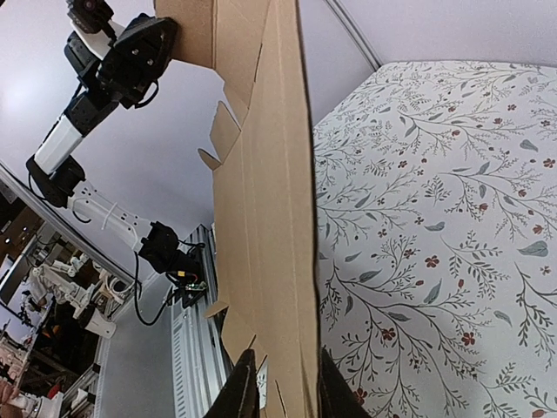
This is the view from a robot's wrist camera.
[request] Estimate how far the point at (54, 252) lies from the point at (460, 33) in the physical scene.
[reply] 132.7 cm
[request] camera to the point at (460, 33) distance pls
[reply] 46.5 cm
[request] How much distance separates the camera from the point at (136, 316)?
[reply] 75.2 cm
